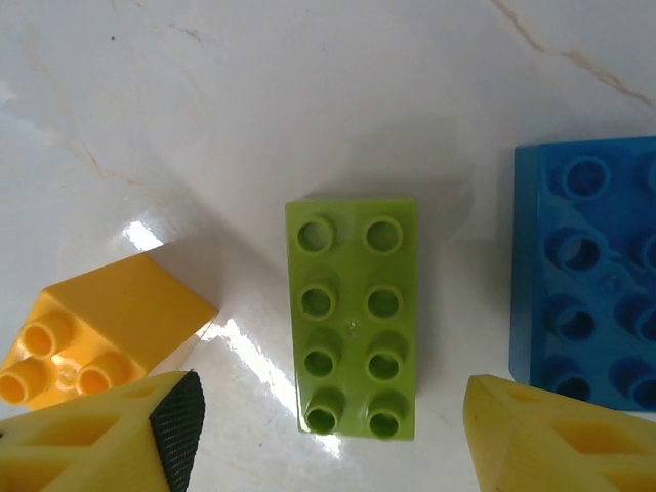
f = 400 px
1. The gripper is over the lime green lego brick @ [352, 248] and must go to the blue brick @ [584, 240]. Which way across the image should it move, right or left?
right
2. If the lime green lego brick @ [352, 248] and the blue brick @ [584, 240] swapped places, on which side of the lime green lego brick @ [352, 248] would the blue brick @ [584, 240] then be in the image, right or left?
left
